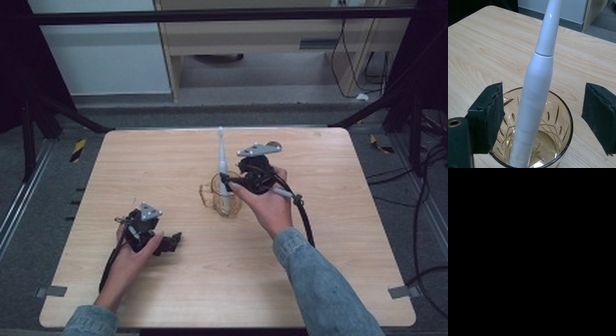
[INFO] point <603, 103> depth from viewpoint: 0.08 m
[INFO] depth reading for point <509, 53>: 0.34 m
[INFO] depth of the white electric toothbrush near <537, 87>: 0.13 m
[INFO] point <509, 53> distance from point <458, 84>: 0.12 m
[INFO] point <591, 47> depth: 0.34 m
[INFO] point <472, 96> depth estimate: 0.27 m
